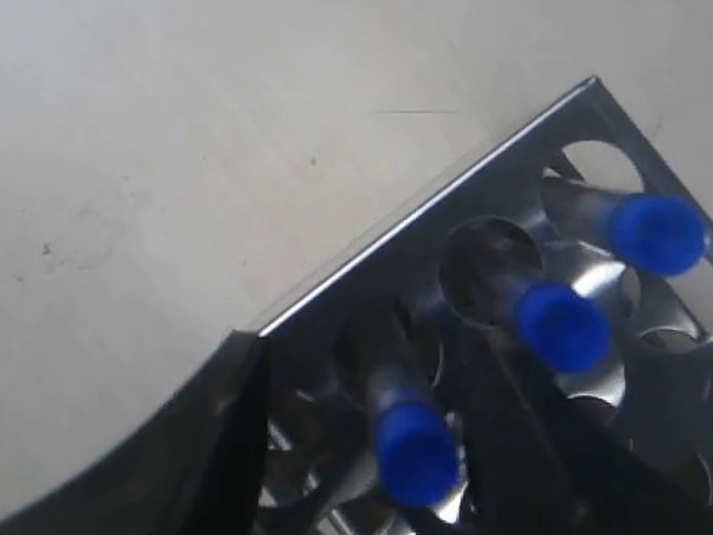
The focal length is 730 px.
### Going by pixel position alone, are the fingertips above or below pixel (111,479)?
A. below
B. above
B.

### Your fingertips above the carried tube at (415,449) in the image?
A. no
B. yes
B.

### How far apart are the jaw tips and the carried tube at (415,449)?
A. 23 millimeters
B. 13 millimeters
A.

